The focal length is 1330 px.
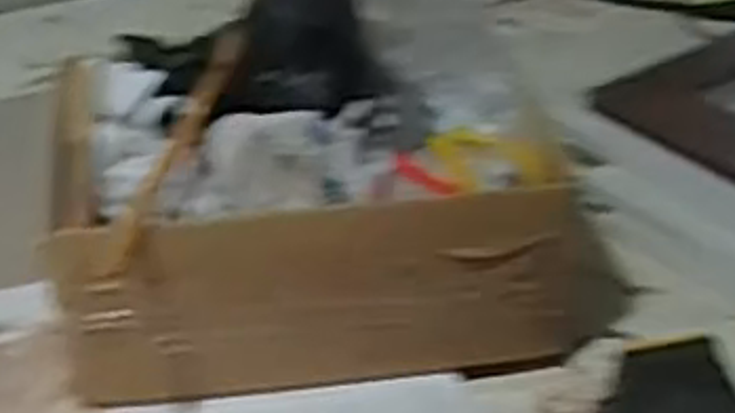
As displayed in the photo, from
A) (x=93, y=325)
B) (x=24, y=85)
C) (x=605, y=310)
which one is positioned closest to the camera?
(x=93, y=325)

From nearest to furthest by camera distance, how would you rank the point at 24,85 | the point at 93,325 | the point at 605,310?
the point at 93,325 → the point at 605,310 → the point at 24,85

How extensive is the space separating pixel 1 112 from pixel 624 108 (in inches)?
21.73

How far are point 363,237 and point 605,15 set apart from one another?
66.3cm

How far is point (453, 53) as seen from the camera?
887 millimetres

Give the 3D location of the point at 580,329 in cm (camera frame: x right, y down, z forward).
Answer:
(13.7, 8.0, 86.5)

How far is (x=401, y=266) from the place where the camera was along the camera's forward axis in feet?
2.64

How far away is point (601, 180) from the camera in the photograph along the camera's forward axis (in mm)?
1007

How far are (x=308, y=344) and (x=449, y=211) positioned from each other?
0.389 feet

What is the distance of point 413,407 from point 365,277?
0.08 meters

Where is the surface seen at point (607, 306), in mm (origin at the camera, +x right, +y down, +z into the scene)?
(157, 66, 880)

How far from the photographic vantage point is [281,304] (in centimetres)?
79.7

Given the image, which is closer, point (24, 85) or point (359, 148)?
point (359, 148)

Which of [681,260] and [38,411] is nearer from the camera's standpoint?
[38,411]

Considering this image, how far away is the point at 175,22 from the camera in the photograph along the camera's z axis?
51.85 inches

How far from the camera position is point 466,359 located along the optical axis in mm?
834

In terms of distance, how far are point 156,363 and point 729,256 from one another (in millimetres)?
403

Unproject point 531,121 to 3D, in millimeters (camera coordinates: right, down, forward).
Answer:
(112, -58, 910)

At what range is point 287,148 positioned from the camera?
2.770ft

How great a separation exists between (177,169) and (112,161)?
0.137ft

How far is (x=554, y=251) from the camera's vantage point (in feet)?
2.70

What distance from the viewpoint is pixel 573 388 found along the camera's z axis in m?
0.82

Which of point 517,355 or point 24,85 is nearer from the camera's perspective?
point 517,355
